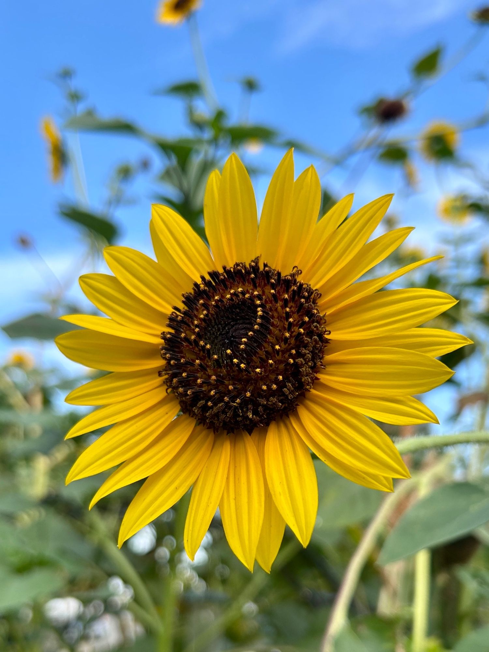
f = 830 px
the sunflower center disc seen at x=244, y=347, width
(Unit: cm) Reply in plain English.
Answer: The width across the sunflower center disc seen at x=244, y=347 works out to 3.5 centimeters.
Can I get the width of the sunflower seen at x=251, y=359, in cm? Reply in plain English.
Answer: From the image, the width of the sunflower seen at x=251, y=359 is estimated at 9.1 centimeters.
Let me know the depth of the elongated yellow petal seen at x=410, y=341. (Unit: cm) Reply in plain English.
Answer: The distance from the camera to the elongated yellow petal seen at x=410, y=341 is 16.6 centimeters.
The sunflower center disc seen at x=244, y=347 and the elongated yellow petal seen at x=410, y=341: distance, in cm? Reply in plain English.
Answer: The distance from the sunflower center disc seen at x=244, y=347 to the elongated yellow petal seen at x=410, y=341 is 3.8 centimeters.
